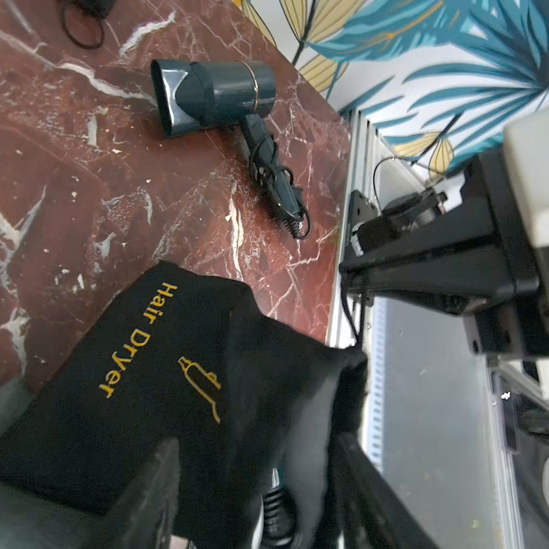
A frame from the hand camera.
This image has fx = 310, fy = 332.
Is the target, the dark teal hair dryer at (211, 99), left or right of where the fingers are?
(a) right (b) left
(b)
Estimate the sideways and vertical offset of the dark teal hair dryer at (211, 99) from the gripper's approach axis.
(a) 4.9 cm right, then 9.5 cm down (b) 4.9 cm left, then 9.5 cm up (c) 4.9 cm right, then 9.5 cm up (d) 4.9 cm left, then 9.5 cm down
(b)
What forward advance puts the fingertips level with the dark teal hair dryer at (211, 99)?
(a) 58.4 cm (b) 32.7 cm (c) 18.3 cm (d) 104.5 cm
(b)
